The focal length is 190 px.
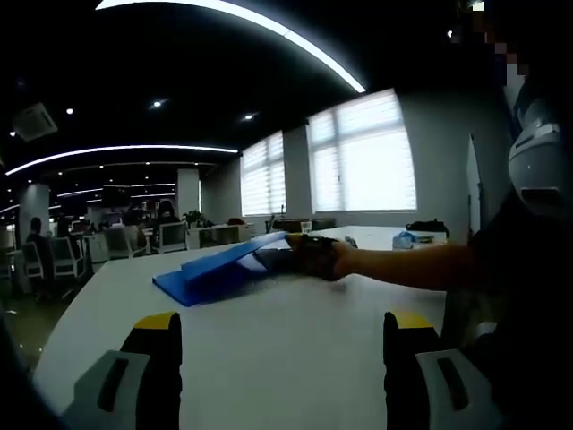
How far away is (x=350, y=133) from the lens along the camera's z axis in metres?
2.624

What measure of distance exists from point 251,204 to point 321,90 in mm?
3627

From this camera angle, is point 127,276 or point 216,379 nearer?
point 216,379

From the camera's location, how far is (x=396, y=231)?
54.07 inches

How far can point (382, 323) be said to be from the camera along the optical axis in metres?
0.265

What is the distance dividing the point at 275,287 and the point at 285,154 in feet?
12.798

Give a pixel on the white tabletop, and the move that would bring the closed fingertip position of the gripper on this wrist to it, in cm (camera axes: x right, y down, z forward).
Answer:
[268,349], offset (-2.3, 13.1, 11.2)

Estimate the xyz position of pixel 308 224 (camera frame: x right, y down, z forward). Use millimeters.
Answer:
(183, -19, 1521)

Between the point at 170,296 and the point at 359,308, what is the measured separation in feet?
1.496

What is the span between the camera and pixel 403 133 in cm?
195.5

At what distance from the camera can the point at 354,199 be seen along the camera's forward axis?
2790mm

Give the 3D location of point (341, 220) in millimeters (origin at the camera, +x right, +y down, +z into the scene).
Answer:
(921, -98, 3034)

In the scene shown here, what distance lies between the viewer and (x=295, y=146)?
3697 mm

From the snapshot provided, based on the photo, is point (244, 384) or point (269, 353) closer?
point (244, 384)

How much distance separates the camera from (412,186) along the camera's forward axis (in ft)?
6.588

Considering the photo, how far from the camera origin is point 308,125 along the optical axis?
10.884 feet

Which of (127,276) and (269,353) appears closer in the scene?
(269,353)

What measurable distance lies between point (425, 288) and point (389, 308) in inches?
3.40
